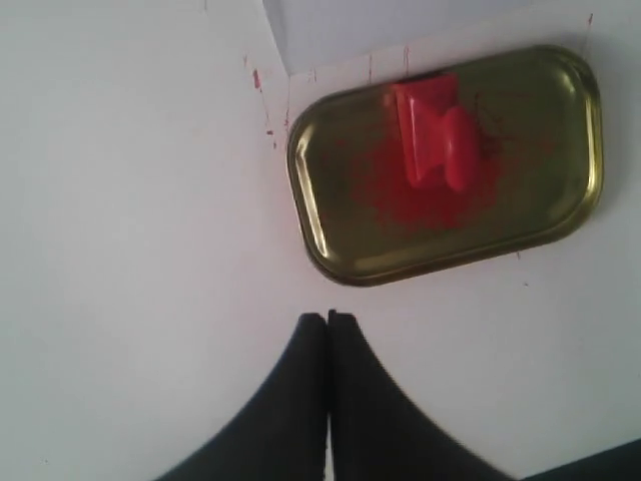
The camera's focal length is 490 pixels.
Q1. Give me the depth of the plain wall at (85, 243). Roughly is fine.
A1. This image doesn't seem to have a plain wall in it.

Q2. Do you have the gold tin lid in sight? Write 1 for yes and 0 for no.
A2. 1

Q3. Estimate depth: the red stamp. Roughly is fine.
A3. 7 inches.

